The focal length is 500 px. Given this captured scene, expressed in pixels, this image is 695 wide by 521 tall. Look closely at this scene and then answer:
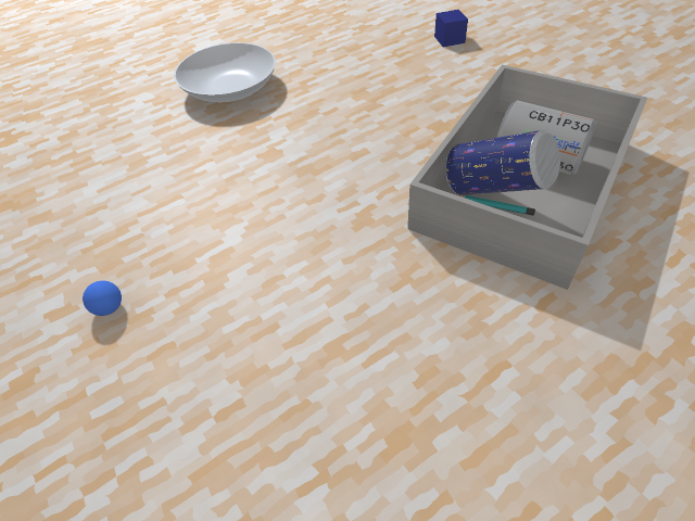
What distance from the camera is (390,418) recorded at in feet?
1.56

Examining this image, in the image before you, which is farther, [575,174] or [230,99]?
[230,99]

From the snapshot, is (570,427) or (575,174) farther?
(575,174)

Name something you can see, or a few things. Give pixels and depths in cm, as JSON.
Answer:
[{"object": "pencil", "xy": [502, 205], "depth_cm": 63.8}, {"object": "block", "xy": [451, 27], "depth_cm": 90.8}, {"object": "ball", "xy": [102, 297], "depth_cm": 54.8}, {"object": "can", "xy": [504, 164], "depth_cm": 57.0}]

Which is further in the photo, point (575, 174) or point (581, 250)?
point (575, 174)

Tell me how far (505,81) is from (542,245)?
0.33 metres

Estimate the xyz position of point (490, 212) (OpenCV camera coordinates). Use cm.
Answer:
(15.5, -5.2, 54.3)

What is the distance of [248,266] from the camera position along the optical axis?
2.002 ft

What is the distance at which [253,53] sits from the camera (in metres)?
0.90

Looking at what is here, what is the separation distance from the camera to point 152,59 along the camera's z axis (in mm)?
967

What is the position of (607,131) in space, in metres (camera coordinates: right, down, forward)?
(0.372, -0.184, 0.716)

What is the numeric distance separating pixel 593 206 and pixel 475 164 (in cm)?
17.3

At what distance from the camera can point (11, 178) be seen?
0.75m

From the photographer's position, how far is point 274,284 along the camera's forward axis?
23.20 inches

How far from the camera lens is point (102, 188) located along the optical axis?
72.3cm

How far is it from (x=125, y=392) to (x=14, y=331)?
0.559 ft

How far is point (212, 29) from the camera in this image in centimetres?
103.5

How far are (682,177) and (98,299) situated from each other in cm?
74.6
